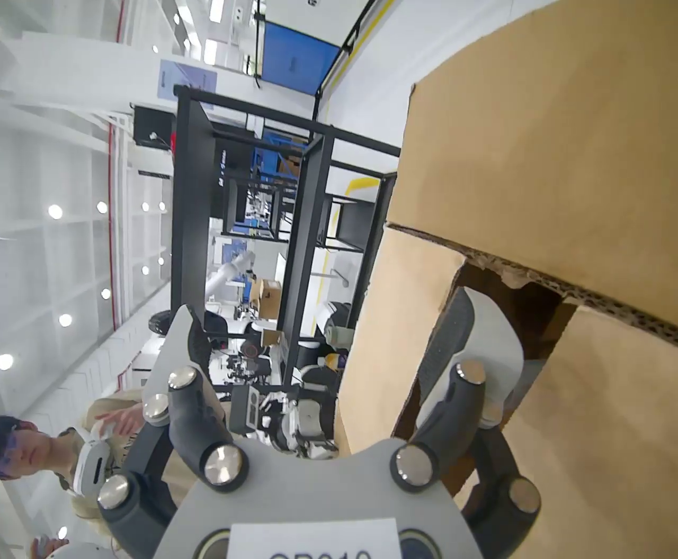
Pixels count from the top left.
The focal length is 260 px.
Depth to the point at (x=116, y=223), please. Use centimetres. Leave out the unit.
481.9
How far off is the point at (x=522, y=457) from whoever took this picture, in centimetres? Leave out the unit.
10.7
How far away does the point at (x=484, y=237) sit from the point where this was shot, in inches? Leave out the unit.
5.3
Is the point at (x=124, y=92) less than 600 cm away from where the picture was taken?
Yes
